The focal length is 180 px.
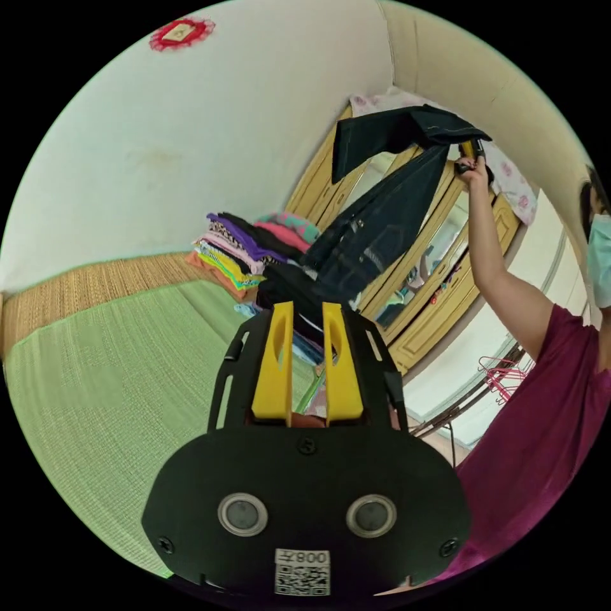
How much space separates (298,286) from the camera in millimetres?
1090
